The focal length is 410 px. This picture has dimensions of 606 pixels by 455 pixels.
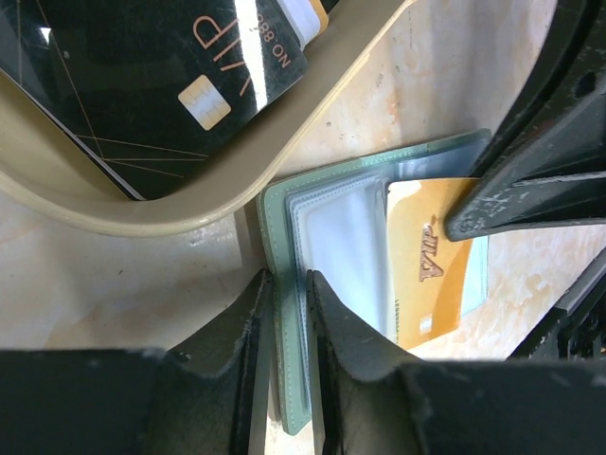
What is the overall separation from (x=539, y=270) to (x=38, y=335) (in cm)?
33.4

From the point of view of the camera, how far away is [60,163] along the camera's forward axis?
10.4 cm

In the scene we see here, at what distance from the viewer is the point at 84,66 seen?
0.085 metres

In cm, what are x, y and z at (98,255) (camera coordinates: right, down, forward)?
(-5.8, 0.8, 11.4)

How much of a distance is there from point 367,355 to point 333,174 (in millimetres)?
97

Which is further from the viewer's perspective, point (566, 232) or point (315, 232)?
point (566, 232)

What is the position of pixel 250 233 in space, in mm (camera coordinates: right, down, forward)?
(-19, 2, 146)

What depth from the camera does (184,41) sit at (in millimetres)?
90

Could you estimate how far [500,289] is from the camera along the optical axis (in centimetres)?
28.3

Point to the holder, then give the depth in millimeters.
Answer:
(345, 236), 167 millimeters

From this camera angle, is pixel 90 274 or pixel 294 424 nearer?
pixel 90 274

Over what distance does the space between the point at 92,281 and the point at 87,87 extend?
55 mm

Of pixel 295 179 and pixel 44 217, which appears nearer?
pixel 44 217

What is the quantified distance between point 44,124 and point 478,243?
0.223 m

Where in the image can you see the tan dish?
(70, 194)

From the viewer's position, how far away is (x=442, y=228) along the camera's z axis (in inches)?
7.80

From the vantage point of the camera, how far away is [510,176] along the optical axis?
0.586 feet

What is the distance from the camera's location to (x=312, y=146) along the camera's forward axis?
0.518 ft

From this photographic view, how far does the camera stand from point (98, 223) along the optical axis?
7.2 cm
